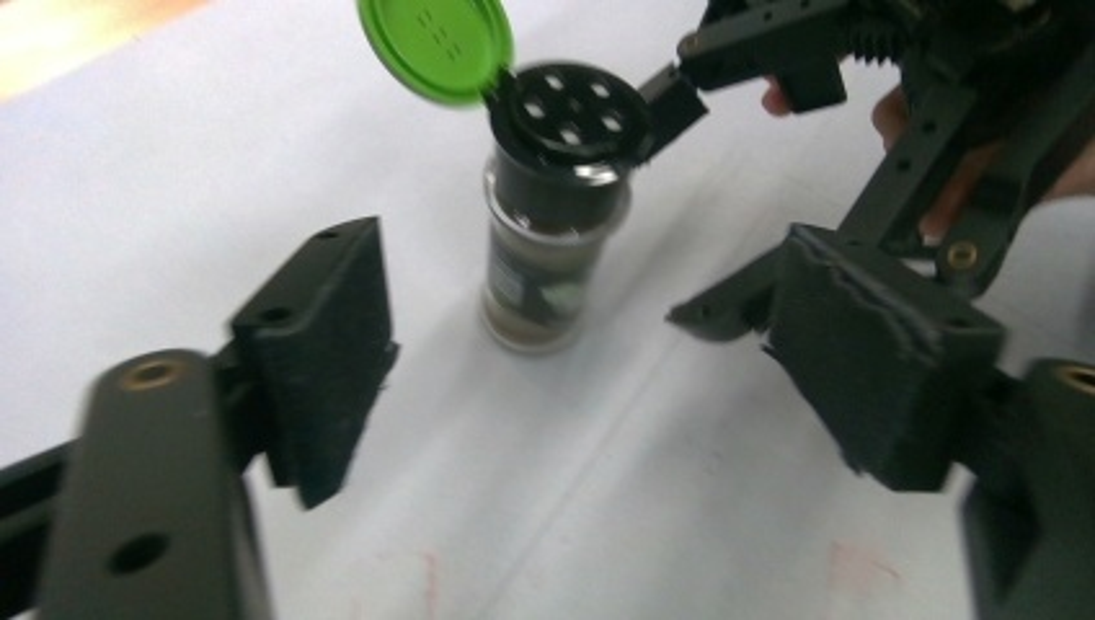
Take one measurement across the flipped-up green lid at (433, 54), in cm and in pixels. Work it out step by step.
Real span: about 3.3 cm
Edge pixels: (375, 54), (512, 54)
Apparent span = 512 - 375 = 137 px
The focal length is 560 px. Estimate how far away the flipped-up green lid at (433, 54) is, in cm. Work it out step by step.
Depth = focal length * real span / apparent span = 560 * 3.3 / 137 = 13.5 cm
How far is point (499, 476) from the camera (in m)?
0.195
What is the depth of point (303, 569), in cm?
17.4
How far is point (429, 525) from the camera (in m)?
0.185
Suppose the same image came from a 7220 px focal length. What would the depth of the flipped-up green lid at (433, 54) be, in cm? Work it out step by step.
Depth = focal length * real span / apparent span = 7220 * 3.3 / 137 = 173.9 cm
